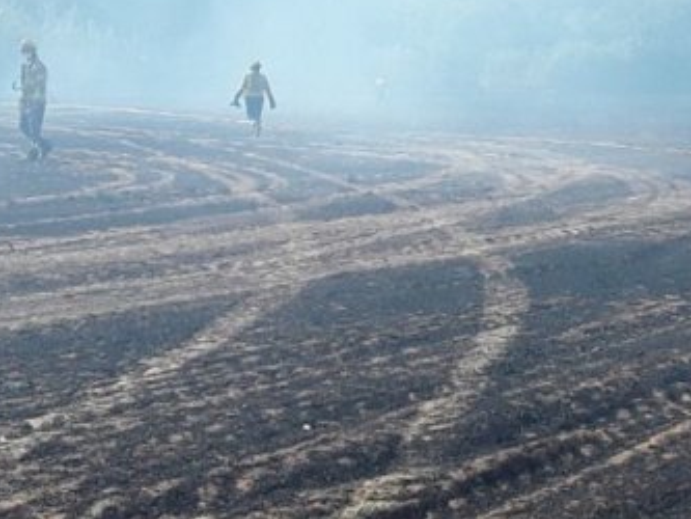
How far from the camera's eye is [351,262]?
10.6 meters

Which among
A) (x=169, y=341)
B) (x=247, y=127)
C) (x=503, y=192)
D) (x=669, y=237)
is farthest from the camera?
(x=247, y=127)

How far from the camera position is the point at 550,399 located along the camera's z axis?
6.33 m

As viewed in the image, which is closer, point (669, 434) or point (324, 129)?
point (669, 434)

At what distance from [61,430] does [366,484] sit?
171 centimetres

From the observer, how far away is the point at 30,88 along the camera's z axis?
61.1 ft

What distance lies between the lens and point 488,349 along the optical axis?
7.45 metres

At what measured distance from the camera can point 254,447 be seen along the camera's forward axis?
556cm

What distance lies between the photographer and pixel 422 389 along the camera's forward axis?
654 centimetres

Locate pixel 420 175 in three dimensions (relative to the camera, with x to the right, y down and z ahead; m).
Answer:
(1.23, -1.38, 18.49)

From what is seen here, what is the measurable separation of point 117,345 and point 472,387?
8.07 feet

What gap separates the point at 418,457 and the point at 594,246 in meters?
6.59

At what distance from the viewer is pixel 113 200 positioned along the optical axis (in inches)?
583

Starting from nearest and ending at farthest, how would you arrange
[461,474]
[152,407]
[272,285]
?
[461,474]
[152,407]
[272,285]

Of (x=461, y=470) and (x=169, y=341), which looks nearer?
(x=461, y=470)

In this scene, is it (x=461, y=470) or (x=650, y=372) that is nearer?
(x=461, y=470)

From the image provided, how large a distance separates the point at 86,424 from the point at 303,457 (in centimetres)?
125

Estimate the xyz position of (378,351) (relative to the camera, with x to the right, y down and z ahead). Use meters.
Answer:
(0.22, 0.60, 7.38)

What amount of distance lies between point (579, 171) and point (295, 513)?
15178 mm

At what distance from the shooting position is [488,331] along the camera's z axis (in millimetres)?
7961

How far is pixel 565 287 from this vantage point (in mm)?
9484

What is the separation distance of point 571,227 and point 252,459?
8093 mm

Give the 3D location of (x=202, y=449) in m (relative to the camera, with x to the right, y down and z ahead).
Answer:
(-0.69, 0.91, 5.52)
